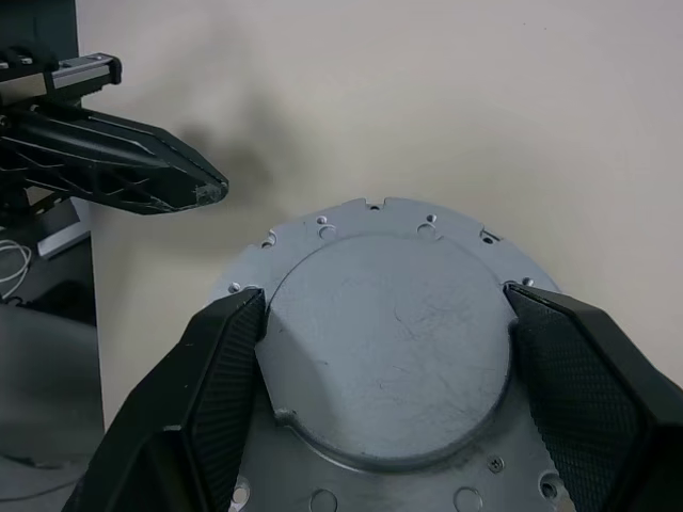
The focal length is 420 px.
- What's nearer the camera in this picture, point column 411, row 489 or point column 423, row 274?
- point column 411, row 489
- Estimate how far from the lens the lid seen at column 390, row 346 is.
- ~87 millimetres
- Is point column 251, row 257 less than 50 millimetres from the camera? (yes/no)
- no
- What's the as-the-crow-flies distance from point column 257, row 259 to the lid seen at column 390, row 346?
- ~40 millimetres
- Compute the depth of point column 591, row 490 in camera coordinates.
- ~65 millimetres
